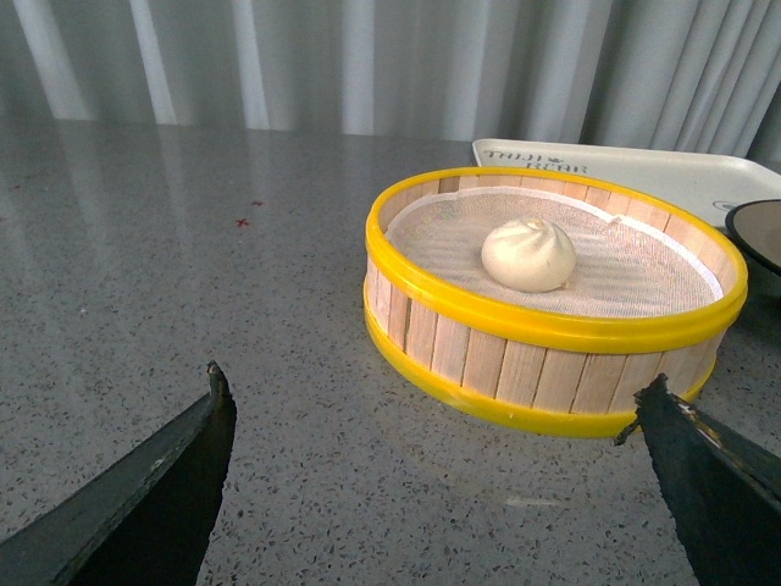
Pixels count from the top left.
From the camera's view, if a tape measure were pulled out from the gripper to reach the bun at pixel (529,254), which way would it extend, right or left?
1. right
2. left
-> 1.
If the bun at pixel (529,254) is the target, which direction of camera turn would worsen the aim, left or right?
1. right
2. left
-> 2.
To slide the basket at pixel (548,366) away from the centre of the photo, which side of it should I push, right or left?
1. right
2. left
-> 2.
